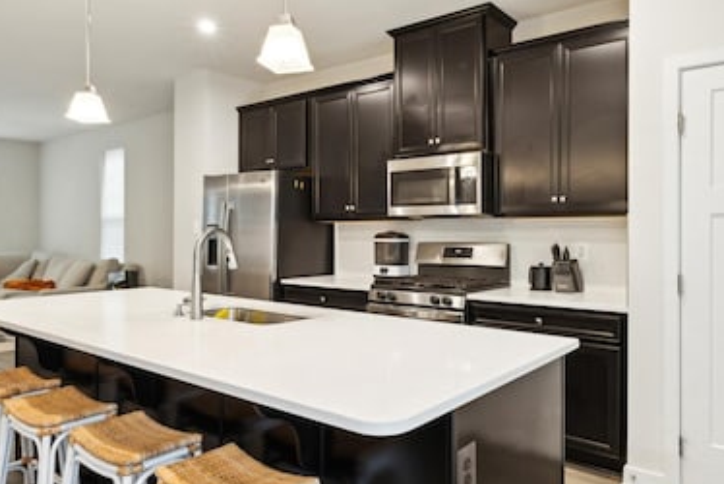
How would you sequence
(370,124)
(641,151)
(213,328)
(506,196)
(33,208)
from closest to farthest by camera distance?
(213,328), (641,151), (506,196), (370,124), (33,208)

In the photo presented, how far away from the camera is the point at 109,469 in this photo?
1.66 meters

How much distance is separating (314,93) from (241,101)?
3.60ft

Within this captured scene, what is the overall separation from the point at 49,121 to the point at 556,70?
22.8 feet

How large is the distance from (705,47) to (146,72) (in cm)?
469

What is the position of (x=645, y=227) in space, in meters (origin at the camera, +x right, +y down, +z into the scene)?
(1.43, -0.07, 2.74)

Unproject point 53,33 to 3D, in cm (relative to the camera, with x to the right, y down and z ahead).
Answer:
(-235, -160, 443)

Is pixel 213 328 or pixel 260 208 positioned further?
pixel 260 208

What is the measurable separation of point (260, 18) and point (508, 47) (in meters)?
1.76

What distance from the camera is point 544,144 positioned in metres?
3.39

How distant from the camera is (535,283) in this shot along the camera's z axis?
3648 mm

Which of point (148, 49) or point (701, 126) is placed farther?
point (148, 49)

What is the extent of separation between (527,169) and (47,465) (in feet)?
9.41

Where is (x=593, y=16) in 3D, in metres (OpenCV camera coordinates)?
(1.51, -1.47, 3.56)

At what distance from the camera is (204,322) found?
2.39m

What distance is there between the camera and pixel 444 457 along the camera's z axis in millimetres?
1349

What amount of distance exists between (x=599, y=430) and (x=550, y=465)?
4.40 feet

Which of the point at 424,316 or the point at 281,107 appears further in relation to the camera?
the point at 281,107

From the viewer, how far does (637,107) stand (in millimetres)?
2785

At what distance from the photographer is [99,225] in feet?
26.8

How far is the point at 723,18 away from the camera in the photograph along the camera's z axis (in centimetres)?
251

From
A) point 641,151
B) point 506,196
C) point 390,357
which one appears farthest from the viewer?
point 506,196

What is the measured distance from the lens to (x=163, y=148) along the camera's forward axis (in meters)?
7.09
